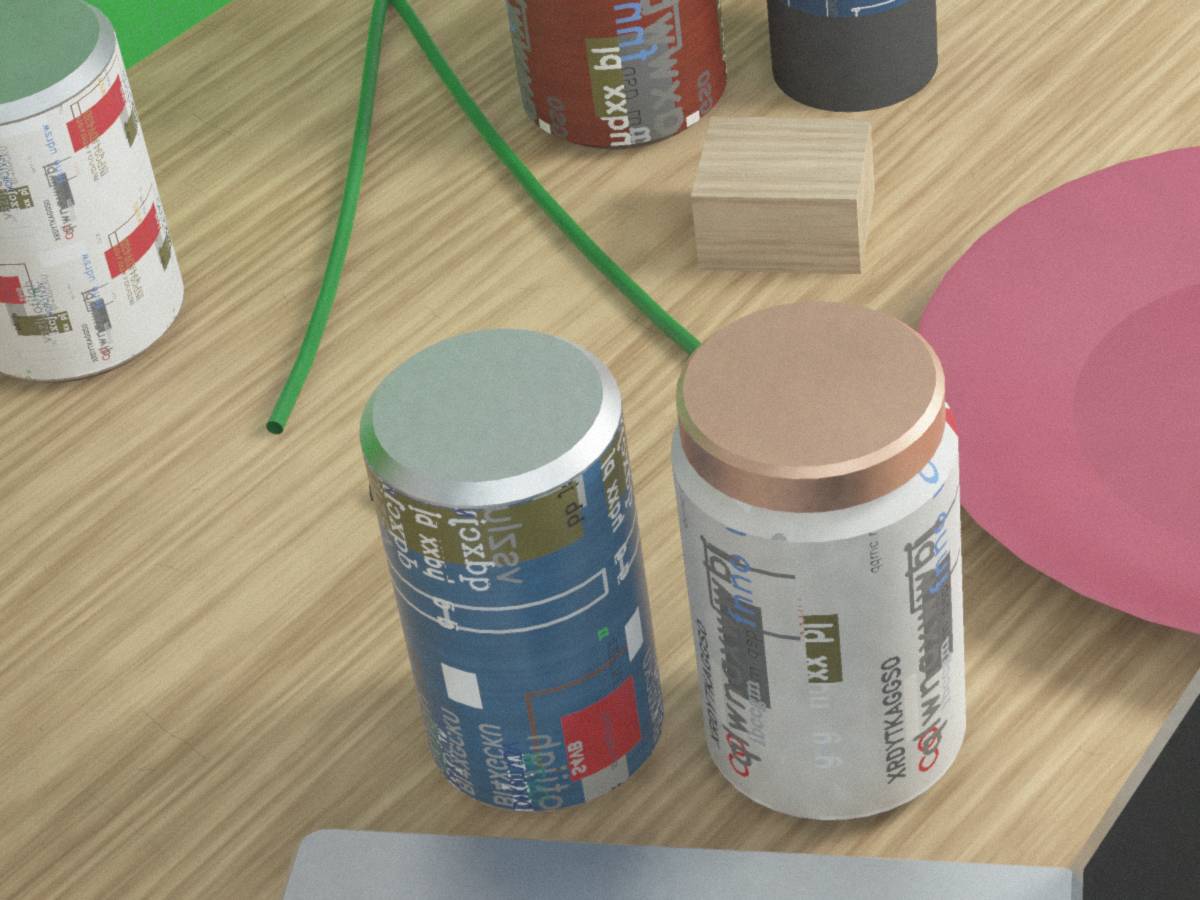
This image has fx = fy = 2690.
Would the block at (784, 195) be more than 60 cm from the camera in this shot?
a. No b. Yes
b. Yes

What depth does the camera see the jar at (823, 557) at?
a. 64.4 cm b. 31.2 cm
a. 64.4 cm

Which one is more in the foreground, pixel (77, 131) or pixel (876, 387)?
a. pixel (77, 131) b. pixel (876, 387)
b. pixel (876, 387)

